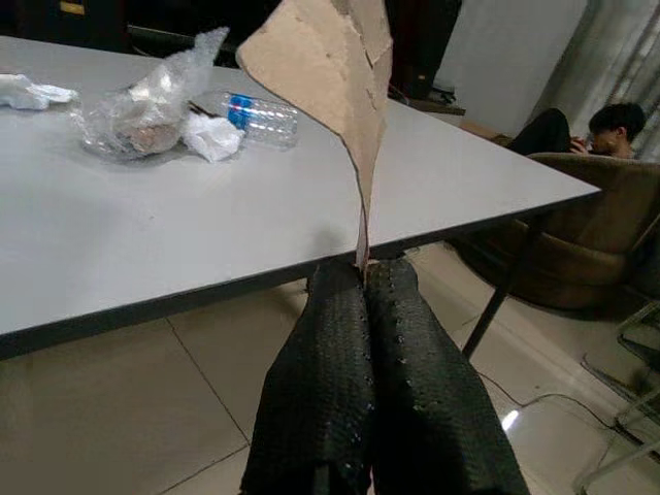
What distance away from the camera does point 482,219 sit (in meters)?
0.473

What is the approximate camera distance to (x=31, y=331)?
0.655ft

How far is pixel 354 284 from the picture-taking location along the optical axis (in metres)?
0.079

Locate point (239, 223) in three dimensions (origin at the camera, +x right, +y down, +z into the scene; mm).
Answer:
(-69, -13, 322)

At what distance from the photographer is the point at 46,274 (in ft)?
0.736

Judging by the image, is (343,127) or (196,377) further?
(196,377)

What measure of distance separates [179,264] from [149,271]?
0.063ft

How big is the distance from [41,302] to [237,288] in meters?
0.106

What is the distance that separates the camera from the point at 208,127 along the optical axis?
42.0 cm

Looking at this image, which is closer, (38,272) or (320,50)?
(320,50)

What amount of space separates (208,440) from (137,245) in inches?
30.31

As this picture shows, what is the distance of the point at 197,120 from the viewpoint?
415mm

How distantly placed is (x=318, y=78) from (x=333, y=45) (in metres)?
0.013

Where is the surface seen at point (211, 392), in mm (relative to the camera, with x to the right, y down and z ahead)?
(-281, 362, 995)

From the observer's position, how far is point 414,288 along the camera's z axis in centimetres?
8.1

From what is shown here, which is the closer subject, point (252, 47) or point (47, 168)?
point (252, 47)

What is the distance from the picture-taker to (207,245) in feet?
0.938
